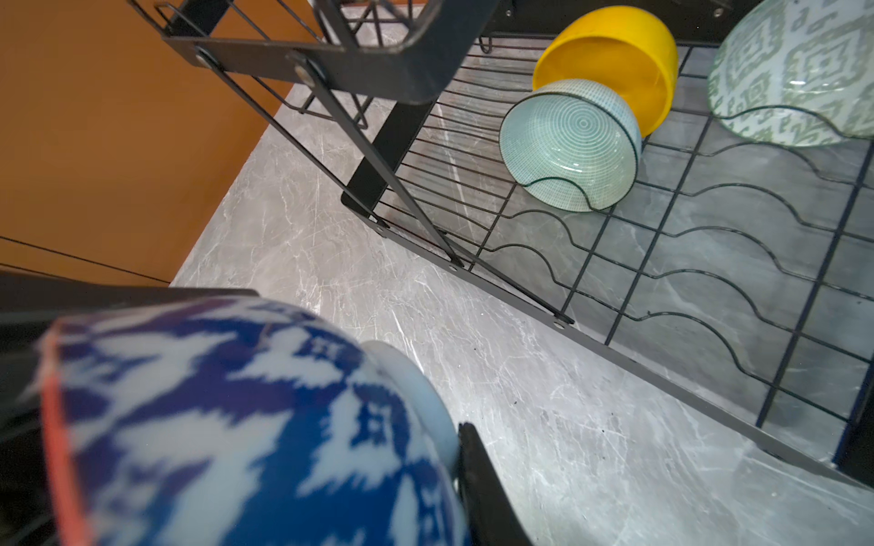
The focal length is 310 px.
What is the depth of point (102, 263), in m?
0.514
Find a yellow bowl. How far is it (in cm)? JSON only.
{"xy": [590, 52], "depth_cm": 26.0}
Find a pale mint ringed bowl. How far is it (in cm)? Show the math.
Location: (569, 139)
Edge pixels: (521, 185), (629, 108)
Size in pixels = sqrt((629 - 521)^2 + (185 - 108)^2) = 133 px
Physical size ≈ 11.0 cm
Depth = focal length * physical size / size in pixels = 310 * 11.0 / 133 = 25.6 cm
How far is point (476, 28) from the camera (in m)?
0.090
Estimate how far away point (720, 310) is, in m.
0.231
